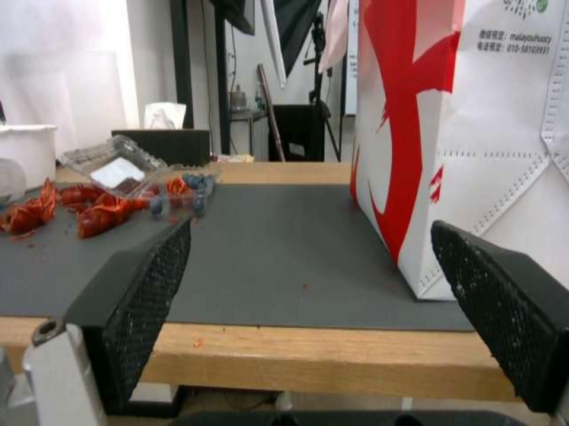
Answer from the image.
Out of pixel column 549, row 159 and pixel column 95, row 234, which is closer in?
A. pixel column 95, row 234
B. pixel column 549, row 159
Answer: B.
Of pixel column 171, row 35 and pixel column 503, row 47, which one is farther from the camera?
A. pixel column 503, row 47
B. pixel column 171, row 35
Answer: B.
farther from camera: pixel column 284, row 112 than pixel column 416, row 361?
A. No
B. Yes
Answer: B.
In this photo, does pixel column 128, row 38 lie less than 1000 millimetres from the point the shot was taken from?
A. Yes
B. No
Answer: A.
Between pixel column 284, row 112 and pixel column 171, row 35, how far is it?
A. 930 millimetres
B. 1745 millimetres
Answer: B.
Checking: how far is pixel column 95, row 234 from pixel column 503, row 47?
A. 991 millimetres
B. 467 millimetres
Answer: B.
